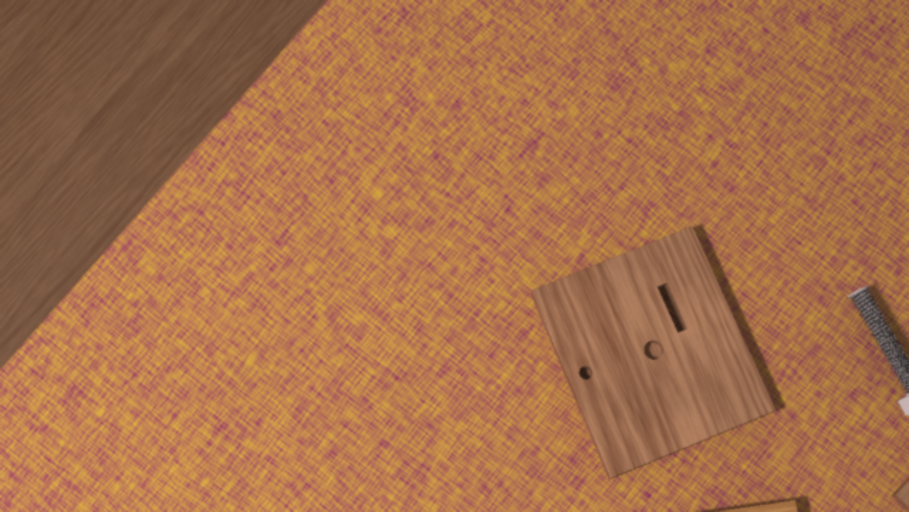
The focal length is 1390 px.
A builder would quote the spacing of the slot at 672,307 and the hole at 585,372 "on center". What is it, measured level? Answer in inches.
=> 3
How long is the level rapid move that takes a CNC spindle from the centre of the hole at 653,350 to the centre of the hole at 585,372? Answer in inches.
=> 2
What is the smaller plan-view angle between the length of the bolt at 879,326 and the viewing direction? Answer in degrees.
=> 22
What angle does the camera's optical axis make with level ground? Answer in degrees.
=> 77
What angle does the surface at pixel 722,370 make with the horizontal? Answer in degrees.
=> 0
